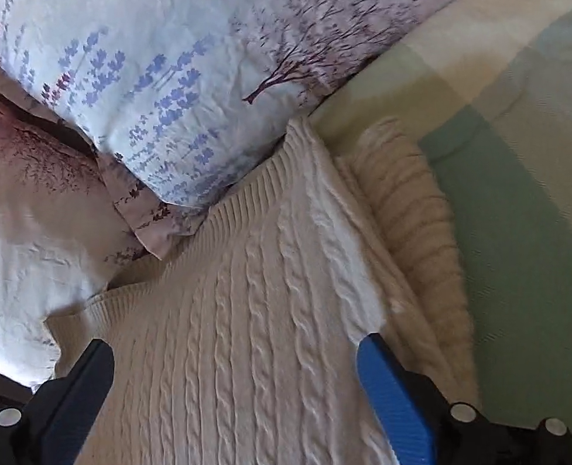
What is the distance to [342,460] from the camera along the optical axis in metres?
0.101

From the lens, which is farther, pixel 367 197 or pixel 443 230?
pixel 367 197

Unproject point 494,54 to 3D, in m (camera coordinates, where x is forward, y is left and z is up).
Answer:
(0.151, -0.114, 0.094)

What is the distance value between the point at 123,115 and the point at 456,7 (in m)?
0.241

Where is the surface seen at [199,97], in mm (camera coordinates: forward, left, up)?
(221, 55, 90)

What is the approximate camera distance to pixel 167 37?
0.184 meters

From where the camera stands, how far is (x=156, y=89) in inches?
8.54

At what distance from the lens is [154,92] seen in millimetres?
220

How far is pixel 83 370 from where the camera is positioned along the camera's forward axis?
83mm

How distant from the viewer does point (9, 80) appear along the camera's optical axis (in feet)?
0.757

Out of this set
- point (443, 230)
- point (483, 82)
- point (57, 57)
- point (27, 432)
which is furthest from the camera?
point (57, 57)

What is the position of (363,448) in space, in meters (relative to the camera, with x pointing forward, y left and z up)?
(0.100, -0.027, -0.069)

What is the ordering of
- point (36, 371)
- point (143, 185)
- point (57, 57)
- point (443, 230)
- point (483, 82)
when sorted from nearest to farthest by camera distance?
point (443, 230)
point (483, 82)
point (57, 57)
point (143, 185)
point (36, 371)

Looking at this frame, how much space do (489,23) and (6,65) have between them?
35.1 cm

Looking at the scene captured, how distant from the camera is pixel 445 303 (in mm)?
117

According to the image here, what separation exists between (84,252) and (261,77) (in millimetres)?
238

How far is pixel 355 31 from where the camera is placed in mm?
192

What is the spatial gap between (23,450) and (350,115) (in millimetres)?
230

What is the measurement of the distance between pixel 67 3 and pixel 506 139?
10.18 inches

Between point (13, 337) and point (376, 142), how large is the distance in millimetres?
482

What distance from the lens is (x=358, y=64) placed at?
217 millimetres

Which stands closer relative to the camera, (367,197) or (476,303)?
(476,303)

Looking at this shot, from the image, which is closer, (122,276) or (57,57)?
(57,57)
